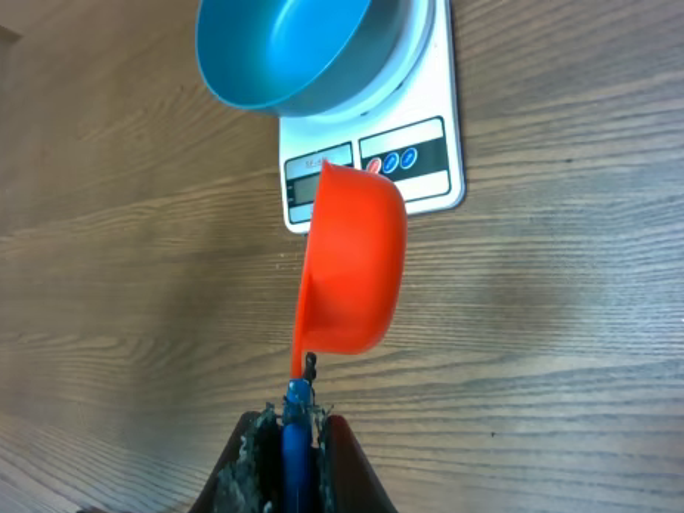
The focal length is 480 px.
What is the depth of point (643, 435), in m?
0.258
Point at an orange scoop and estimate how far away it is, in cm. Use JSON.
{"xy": [353, 260], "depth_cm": 14.1}
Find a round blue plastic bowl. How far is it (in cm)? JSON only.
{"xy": [291, 52], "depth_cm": 39.9}
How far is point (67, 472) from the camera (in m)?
0.596
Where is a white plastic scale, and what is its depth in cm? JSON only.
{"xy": [387, 133], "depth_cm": 35.4}
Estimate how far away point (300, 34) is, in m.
0.395
